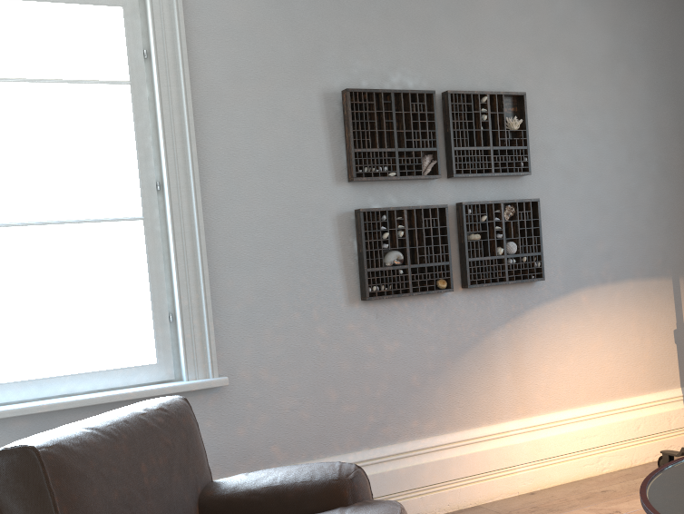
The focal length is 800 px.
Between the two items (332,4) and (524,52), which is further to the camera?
(524,52)

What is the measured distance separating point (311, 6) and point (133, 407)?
6.81 feet

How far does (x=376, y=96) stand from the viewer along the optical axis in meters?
3.75

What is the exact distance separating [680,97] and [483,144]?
1.44 meters

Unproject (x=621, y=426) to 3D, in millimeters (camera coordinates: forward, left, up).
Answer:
(4209, -1481, -895)

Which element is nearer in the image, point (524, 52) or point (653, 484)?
point (653, 484)

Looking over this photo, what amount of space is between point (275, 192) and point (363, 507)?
161cm

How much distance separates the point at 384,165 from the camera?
372 centimetres

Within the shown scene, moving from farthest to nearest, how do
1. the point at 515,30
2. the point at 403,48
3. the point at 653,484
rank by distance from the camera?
the point at 515,30
the point at 403,48
the point at 653,484

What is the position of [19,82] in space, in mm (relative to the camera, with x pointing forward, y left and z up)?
(3158, 1249, 675)

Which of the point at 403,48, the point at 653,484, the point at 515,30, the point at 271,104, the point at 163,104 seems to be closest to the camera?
the point at 653,484

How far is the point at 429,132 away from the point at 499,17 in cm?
79

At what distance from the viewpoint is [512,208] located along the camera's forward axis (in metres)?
3.98

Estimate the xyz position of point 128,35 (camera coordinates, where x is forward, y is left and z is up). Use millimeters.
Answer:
(3350, 878, 907)

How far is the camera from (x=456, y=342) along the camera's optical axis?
3.86 metres

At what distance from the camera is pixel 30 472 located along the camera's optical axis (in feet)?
6.28

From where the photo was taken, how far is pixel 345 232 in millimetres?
3658

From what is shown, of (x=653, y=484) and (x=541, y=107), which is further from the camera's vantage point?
(x=541, y=107)

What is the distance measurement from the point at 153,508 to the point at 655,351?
3147 mm

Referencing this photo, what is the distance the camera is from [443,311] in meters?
3.85

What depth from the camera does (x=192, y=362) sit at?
3299 millimetres

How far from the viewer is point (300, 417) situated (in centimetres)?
350

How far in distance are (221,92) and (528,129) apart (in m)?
1.57
